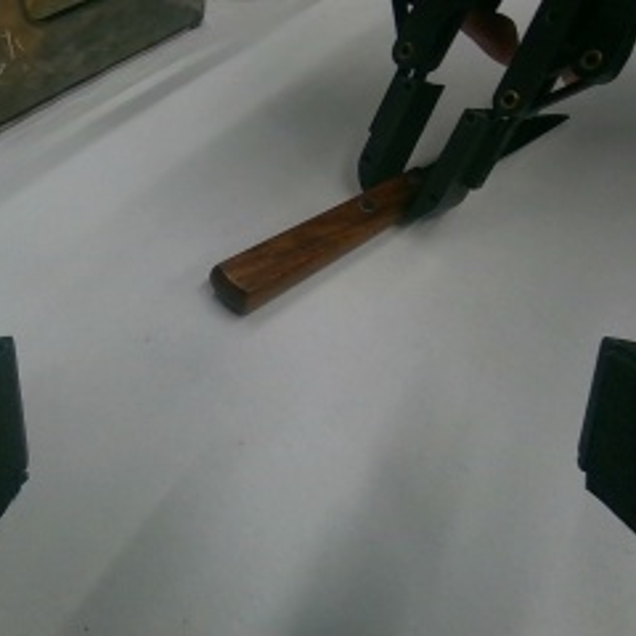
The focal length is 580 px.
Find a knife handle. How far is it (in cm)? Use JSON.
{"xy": [311, 245], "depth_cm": 18.4}
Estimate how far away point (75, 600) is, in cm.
11.8
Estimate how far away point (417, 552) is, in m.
0.133
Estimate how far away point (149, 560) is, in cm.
12.4
